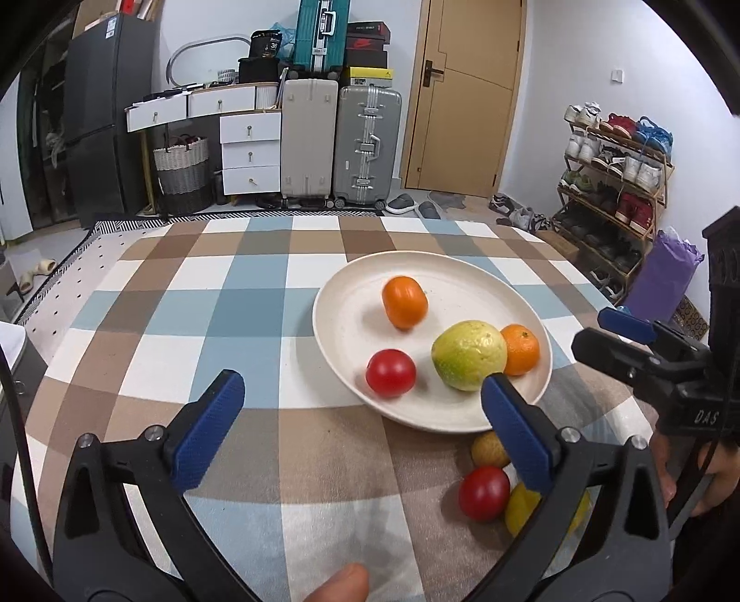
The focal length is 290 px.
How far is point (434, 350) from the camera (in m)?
0.180
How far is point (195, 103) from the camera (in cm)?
119.9
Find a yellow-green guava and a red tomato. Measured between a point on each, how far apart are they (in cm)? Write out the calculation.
Yellow-green guava: pixel (467, 354), depth ≈ 16.2 cm
Red tomato: pixel (391, 373), depth ≈ 16.7 cm
Offset across the image ≈ 4.8 cm
Depth offset = 16.7 - 16.2 = 0.5 cm
Total distance = √(offset across the image² + depth offset²) = √(4.8² + 0.5²) = 4.8 cm
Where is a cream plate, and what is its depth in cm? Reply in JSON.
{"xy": [342, 342], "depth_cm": 21.4}
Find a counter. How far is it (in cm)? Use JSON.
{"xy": [241, 296], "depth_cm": 25.3}
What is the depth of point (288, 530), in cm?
10.5
